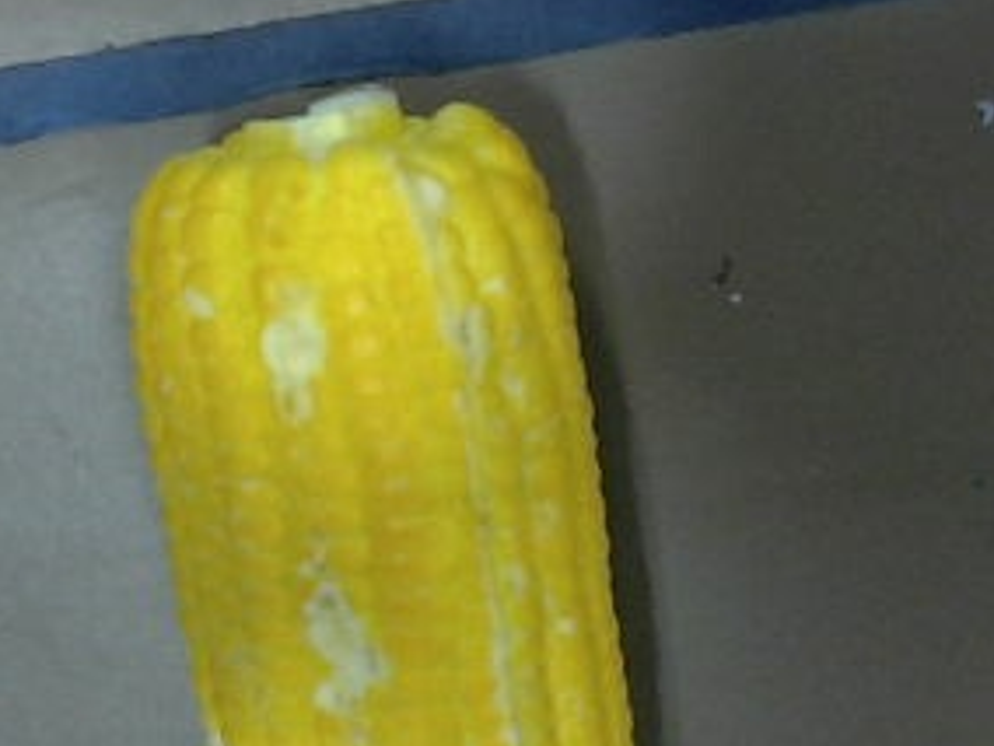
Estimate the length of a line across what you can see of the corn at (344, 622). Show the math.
Actual size ≈ 4.7 cm
Opposite edges: (191, 645), (607, 585)
Size in the image = √((607 - 191)² + (645 - 585)²) = 420 px
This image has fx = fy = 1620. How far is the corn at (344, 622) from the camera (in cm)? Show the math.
Depth = focal length × actual size / size in the image = 1620 × 4.7 / 420 = 18.1 cm
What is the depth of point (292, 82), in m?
0.209
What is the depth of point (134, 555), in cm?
21.8
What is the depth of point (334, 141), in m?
0.174
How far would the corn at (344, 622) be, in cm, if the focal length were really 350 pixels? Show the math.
Depth = focal length × actual size / size in the image = 350 × 4.7 / 420 = 3.9 cm
